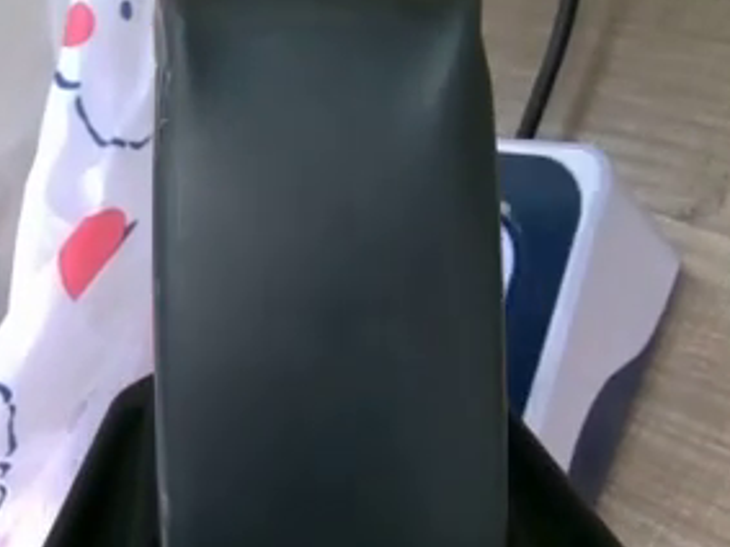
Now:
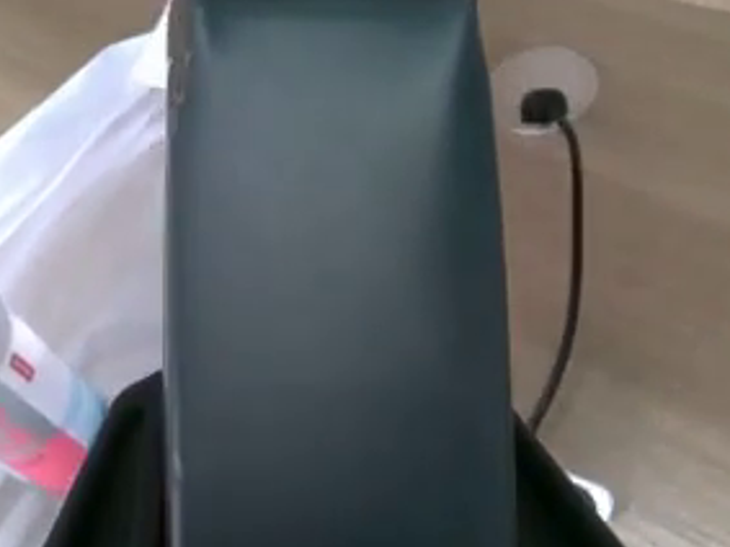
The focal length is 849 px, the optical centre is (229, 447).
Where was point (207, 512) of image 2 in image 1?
moved
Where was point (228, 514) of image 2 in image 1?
moved
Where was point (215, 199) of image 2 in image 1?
moved
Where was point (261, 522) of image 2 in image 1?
moved
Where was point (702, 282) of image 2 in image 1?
out of view
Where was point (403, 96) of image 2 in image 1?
moved
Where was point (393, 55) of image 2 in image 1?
moved
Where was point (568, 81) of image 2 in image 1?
out of view
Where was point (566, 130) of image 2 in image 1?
out of view
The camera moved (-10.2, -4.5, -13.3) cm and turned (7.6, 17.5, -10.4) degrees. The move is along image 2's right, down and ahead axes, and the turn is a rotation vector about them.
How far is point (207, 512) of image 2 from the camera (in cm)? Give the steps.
In image 1: it moved, so can't triangulate
Depth ≈ 8.6 cm
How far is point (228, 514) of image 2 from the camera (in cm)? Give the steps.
In image 1: it moved, so can't triangulate
Depth ≈ 8.6 cm
